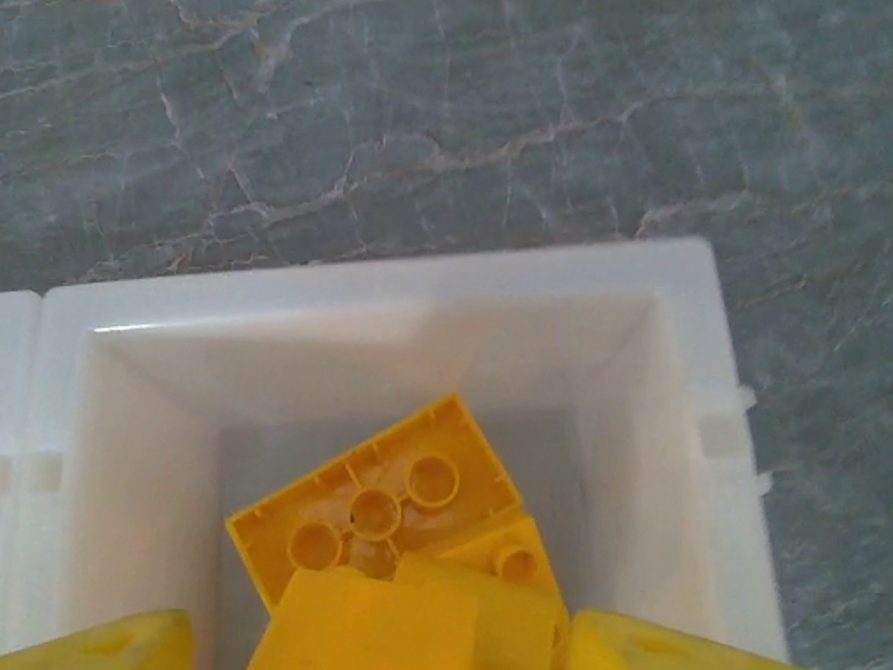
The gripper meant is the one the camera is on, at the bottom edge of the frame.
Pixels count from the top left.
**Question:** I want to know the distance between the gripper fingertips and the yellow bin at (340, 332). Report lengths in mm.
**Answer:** 56 millimeters

